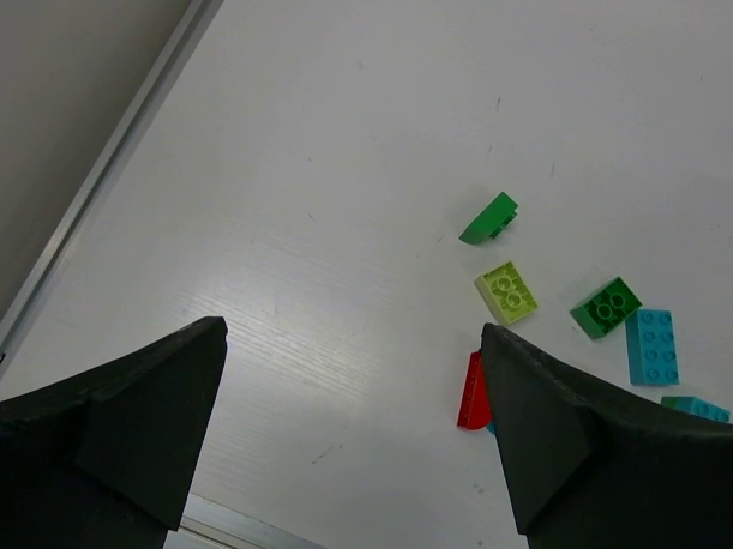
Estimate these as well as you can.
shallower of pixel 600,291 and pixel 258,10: pixel 600,291
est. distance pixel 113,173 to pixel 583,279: 44.3 centimeters
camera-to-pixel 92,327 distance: 38.7 centimeters
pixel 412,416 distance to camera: 38.5 centimeters
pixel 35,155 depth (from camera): 40.2 centimeters
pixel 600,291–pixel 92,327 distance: 42.7 centimeters
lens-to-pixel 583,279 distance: 42.5 centimeters
